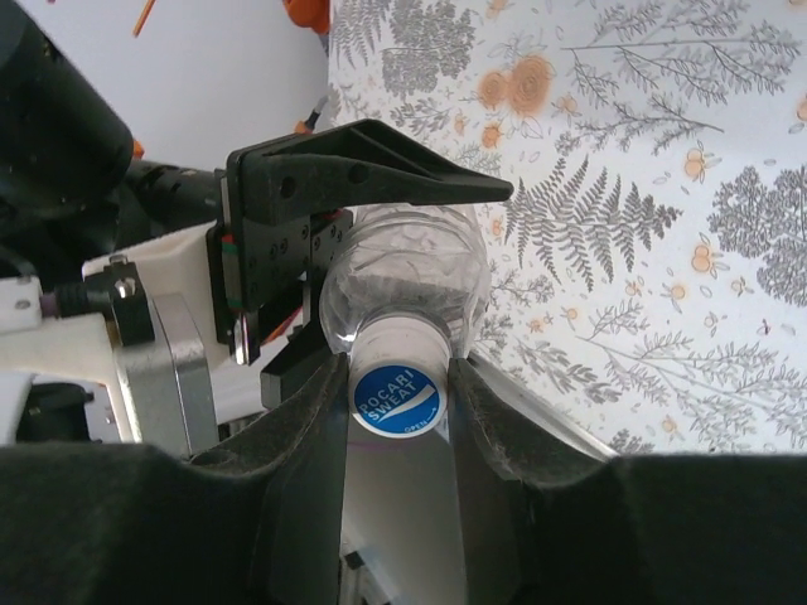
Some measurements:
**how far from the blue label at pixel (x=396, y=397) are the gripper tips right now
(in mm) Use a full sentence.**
The gap between the jaw tips and the blue label at pixel (x=396, y=397) is about 12 mm.

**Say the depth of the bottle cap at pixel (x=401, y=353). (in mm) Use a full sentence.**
The picture puts the bottle cap at pixel (x=401, y=353) at a depth of 140 mm.

